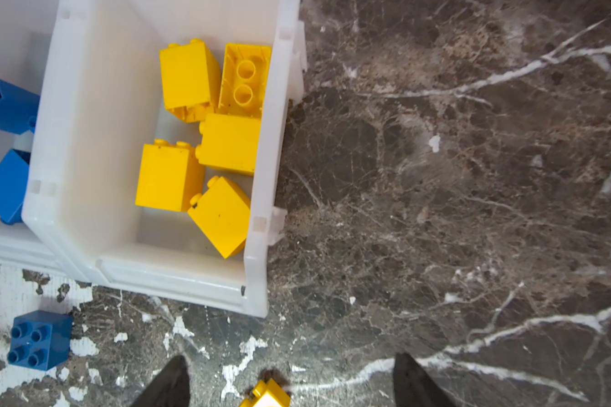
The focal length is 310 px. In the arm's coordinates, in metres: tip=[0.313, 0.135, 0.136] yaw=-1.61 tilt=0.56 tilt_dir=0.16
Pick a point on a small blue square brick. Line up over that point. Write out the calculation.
Small blue square brick: pixel (41, 330)
Going straight down, the gripper lands at: (308, 287)
Gap right in the picture ≈ -0.190 m
Gap up in the picture ≈ -0.027 m
Picture right, in the arm's axes = (cos(yaw), sin(yaw)) = (cos(-1.61), sin(-1.61)) = (-0.039, -0.999)
Picture up, in the arm's axes = (-sin(yaw), cos(yaw)) = (0.999, -0.039)
Move = gap right × picture right + gap up × picture up = -0.190 × (-0.039, -0.999) + (-0.027) × (0.999, -0.039) = (-0.020, 0.191) m
Target = tip + move = (0.313, 0.135) + (-0.020, 0.191) = (0.293, 0.326) m
Distance to move = √((-0.020)² + 0.191²) = 0.192 m
Already lined up (within 0.02 m)? 0.192 ≥ 0.02, so no
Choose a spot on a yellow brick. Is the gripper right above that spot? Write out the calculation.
Yellow brick: pixel (171, 170)
Going straight down, the gripper lands at: (308, 287)
Gap right in the picture ≈ -0.087 m
Gap up in the picture ≈ 0.075 m
Picture right, in the arm's axes = (cos(yaw), sin(yaw)) = (cos(-1.61), sin(-1.61)) = (-0.039, -0.999)
Picture up, in the arm's axes = (-sin(yaw), cos(yaw)) = (0.999, -0.039)
Move = gap right × picture right + gap up × picture up = -0.087 × (-0.039, -0.999) + 0.075 × (0.999, -0.039) = (0.078, 0.084) m
Target = tip + move = (0.313, 0.135) + (0.078, 0.084) = (0.391, 0.219) m
Distance to move = √(0.078² + 0.084²) = 0.115 m
Lined up (within 0.02 m)? 0.115 ≥ 0.02, so no
